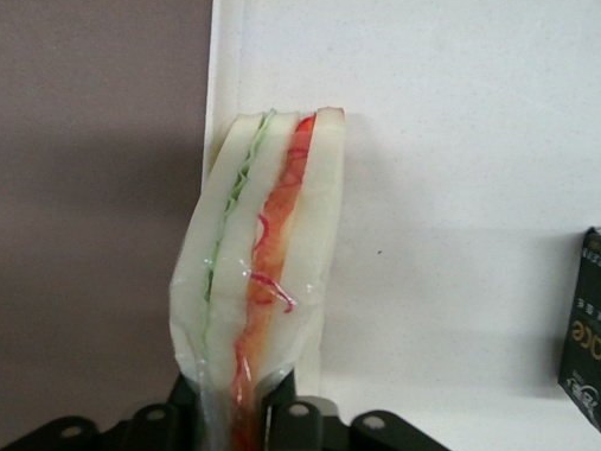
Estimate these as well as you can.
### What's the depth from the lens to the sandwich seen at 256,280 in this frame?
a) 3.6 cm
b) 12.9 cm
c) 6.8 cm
b

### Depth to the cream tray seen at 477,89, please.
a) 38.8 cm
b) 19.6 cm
b

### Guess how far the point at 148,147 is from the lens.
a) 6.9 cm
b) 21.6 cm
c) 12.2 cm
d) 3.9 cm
b

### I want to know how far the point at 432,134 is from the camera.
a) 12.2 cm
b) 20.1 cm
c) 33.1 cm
b

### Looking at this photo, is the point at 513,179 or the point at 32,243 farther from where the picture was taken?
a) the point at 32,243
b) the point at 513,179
a

